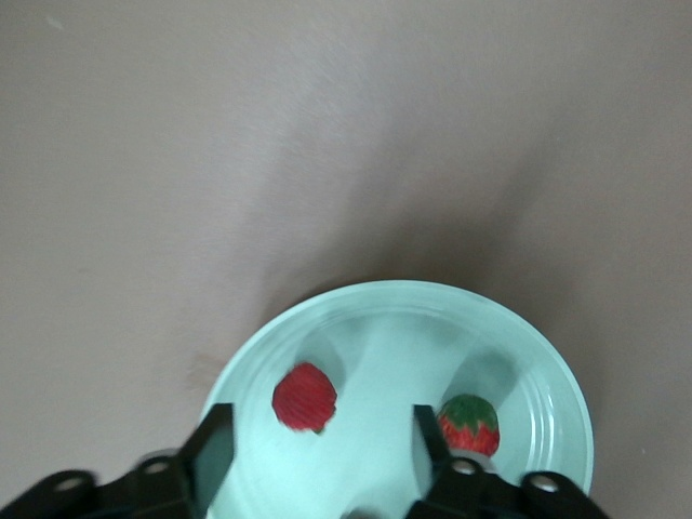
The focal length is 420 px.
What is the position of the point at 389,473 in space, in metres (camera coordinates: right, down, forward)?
(0.022, 0.116, 0.231)

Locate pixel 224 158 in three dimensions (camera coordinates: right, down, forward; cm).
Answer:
(-6.1, -5.2, 20.4)

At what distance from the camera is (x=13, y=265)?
21.4 cm

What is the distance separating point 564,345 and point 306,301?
0.457 ft

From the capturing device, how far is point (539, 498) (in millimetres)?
98

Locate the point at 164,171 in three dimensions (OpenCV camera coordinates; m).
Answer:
(-0.091, -0.046, 0.205)

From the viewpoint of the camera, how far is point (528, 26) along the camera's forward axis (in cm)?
19.2

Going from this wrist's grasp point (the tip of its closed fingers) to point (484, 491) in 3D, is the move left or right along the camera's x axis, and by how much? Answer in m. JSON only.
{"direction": "right", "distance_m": 0.044}

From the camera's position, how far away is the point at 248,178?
20.6 centimetres

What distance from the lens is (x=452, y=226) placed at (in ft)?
0.689

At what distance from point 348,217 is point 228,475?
0.481 feet

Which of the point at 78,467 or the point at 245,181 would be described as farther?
the point at 78,467

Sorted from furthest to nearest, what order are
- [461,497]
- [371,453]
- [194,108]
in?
[371,453], [194,108], [461,497]

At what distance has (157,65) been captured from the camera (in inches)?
7.71

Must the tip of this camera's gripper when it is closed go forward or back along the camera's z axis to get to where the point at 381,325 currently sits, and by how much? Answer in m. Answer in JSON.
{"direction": "forward", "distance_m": 0.051}

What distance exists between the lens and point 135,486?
10.4 cm

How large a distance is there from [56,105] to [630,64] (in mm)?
274

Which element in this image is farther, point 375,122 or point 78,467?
point 78,467

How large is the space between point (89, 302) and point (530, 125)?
240 millimetres

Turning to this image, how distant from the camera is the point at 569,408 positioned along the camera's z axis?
0.209 meters

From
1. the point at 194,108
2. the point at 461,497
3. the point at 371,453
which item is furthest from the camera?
the point at 371,453

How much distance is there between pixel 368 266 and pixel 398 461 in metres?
0.110

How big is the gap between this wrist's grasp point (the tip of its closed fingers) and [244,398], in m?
0.065

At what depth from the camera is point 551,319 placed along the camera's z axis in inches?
8.61

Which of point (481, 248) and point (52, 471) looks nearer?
point (481, 248)

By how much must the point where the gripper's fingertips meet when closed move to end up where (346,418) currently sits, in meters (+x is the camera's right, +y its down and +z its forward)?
(0.009, 0.021, 0.061)

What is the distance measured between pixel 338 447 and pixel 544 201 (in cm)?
16.8
